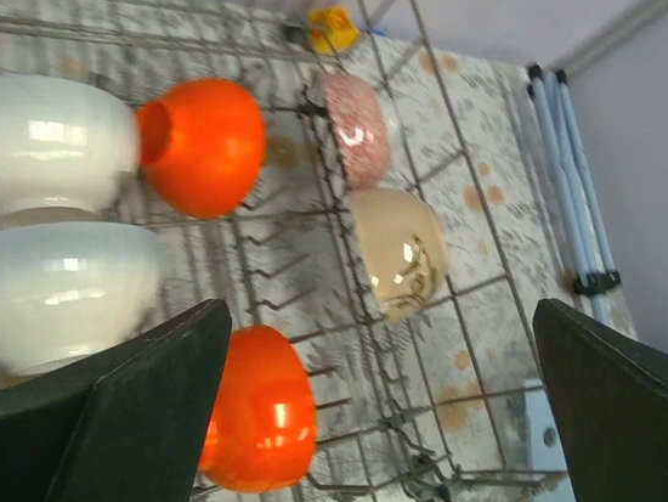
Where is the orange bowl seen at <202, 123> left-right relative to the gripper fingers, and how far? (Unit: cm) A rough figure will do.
Approximately 13 cm to the left.
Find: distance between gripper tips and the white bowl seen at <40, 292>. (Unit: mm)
approx 205 mm
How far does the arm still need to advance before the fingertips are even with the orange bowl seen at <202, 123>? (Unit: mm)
Estimated 218 mm.
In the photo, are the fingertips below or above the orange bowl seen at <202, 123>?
The fingertips appear below the orange bowl seen at <202, 123> in the photo.
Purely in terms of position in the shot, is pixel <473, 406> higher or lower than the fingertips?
In the shot, pixel <473, 406> appears lower than the fingertips.
